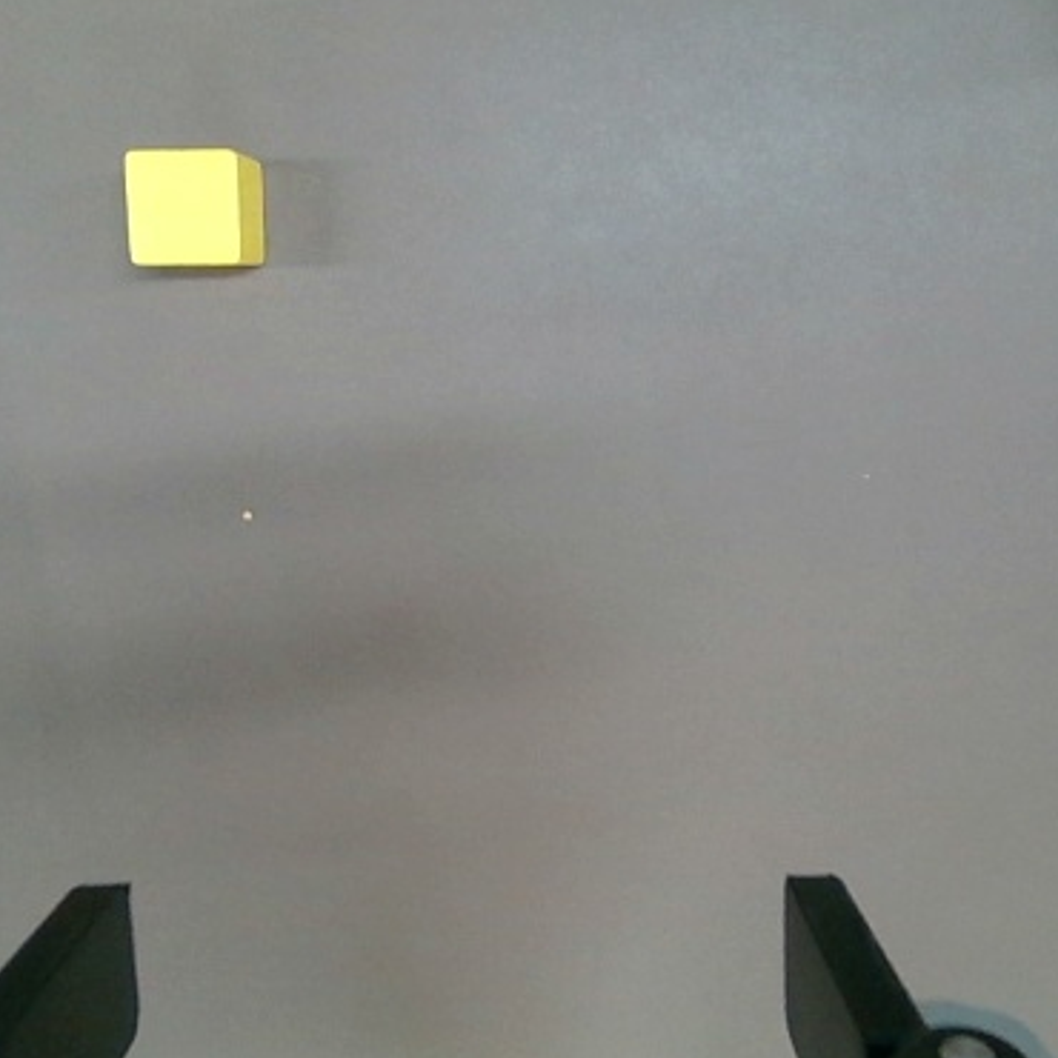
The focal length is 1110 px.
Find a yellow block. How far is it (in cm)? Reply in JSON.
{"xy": [193, 198], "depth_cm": 48.3}
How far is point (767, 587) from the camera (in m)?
0.572
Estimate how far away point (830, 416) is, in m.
0.554
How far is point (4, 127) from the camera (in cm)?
53.1
